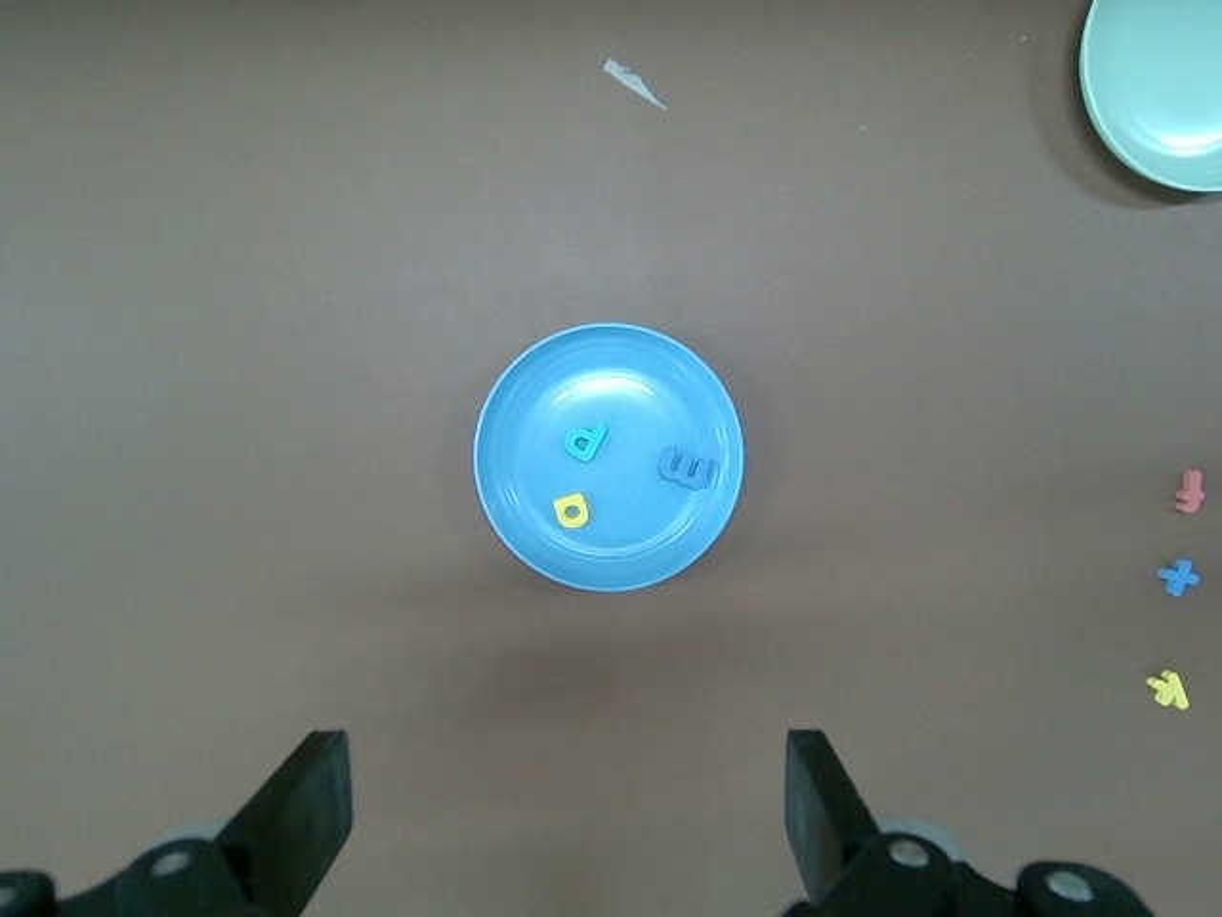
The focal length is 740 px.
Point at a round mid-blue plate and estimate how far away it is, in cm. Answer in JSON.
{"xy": [608, 434], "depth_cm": 56.0}
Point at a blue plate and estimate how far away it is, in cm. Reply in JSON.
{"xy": [1152, 52], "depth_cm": 54.1}
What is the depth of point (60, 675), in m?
0.570
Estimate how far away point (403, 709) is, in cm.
58.2
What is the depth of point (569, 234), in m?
0.551
